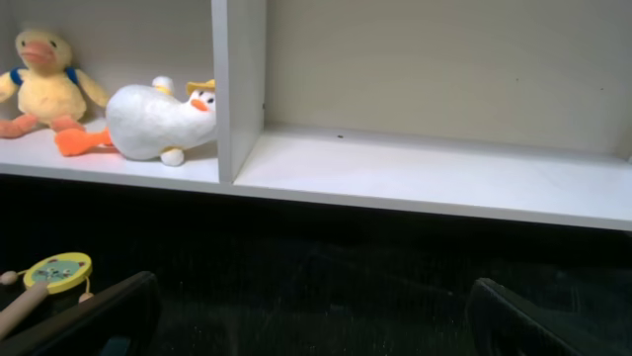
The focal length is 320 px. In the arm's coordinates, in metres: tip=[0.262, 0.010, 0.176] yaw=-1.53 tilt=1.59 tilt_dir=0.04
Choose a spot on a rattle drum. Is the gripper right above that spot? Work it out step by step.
Rattle drum: pixel (54, 274)
Spot straight below the gripper: below the image
Offset right in the image ~ -0.233 m
Offset up in the image ~ 0.145 m
Image right, in the arm's axes = (cos(yaw), sin(yaw)) = (cos(-1.53), sin(-1.53)) = (0.041, -0.999)
Image up, in the arm's axes = (-sin(yaw), cos(yaw)) = (0.999, 0.041)
Move = offset right * image right + offset up * image up = -0.233 * (0.041, -0.999) + 0.145 * (0.999, 0.041) = (0.135, 0.239) m
New position = tip + move = (0.262, 0.010) + (0.135, 0.239) = (0.397, 0.249) m
Distance to move = sqrt(0.135**2 + 0.239**2) = 0.274 m
Lined up (within 0.02 m)? 0.274 >= 0.02, so no
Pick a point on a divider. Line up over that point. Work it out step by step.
Divider: pixel (237, 89)
Spot straight below the gripper: below the image
Offset right in the image ~ -0.077 m
Offset up in the image ~ 0.236 m
Image right, in the arm's axes = (cos(yaw), sin(yaw)) = (cos(-1.53), sin(-1.53)) = (0.041, -0.999)
Image up, in the arm's axes = (-sin(yaw), cos(yaw)) = (0.999, 0.041)
Move = offset right * image right + offset up * image up = -0.077 * (0.041, -0.999) + 0.236 * (0.999, 0.041) = (0.233, 0.087) m
New position = tip + move = (0.262, 0.010) + (0.233, 0.087) = (0.495, 0.097) m
Distance to move = sqrt(0.233**2 + 0.087**2) = 0.249 m
Lined up already (within 0.02 m)? 0.249 >= 0.02, so no
